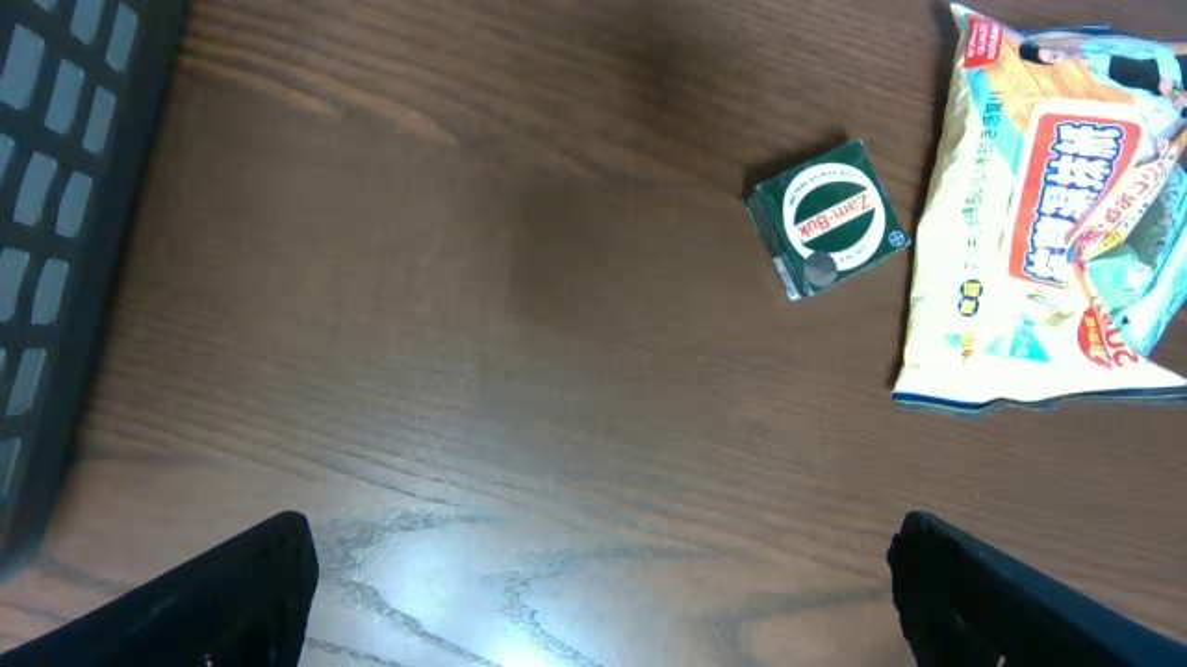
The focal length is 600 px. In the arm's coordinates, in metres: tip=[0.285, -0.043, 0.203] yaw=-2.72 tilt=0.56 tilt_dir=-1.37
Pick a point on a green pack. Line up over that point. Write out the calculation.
Green pack: pixel (822, 212)
Where the gripper would land: (539, 439)
Error right in the image ≈ 0.139 m
Error up in the image ≈ 0.115 m
Image right, in the arm's axes = (cos(yaw), sin(yaw)) = (cos(-2.72), sin(-2.72)) = (-0.912, -0.409)
Image up, in the arm's axes = (-sin(yaw), cos(yaw)) = (0.409, -0.912)
Move = error right × image right + error up × image up = 0.139 × (-0.912, -0.409) + 0.115 × (0.409, -0.912) = (-0.080, -0.162) m
Target = tip + move = (0.285, -0.043) + (-0.080, -0.162) = (0.205, -0.205) m
Length of the move = √((-0.080)² + (-0.162)²) = 0.181 m
Lined up before moving (within 0.02 m)? 0.181 ≥ 0.02, so no
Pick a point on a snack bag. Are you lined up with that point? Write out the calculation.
Snack bag: pixel (1048, 288)
Where the gripper would land: (539, 439)
Error right in the image ≈ 0.249 m
Error up in the image ≈ 0.076 m
Image right, in the arm's axes = (cos(yaw), sin(yaw)) = (cos(-2.72), sin(-2.72)) = (-0.912, -0.409)
Image up, in the arm's axes = (-sin(yaw), cos(yaw)) = (0.409, -0.912)
Move = error right × image right + error up × image up = 0.249 × (-0.912, -0.409) + 0.076 × (0.409, -0.912) = (-0.196, -0.171) m
Target = tip + move = (0.285, -0.043) + (-0.196, -0.171) = (0.089, -0.214) m
Length of the move = √((-0.196)² + (-0.171)²) = 0.260 m
Lined up (within 0.02 m)? 0.260 ≥ 0.02, so no
